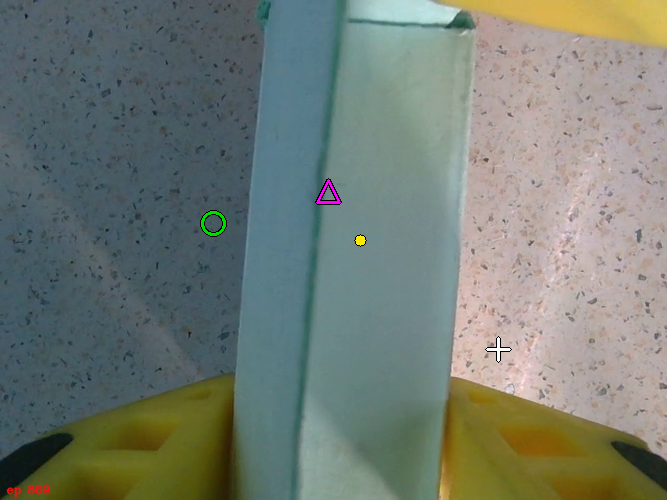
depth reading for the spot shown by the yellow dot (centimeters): 6.8
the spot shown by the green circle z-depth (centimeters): 18.2
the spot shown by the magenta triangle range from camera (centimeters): 6.6
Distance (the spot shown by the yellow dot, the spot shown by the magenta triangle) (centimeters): 1.0
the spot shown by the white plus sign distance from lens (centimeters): 17.5
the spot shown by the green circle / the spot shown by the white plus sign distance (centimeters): 13.7
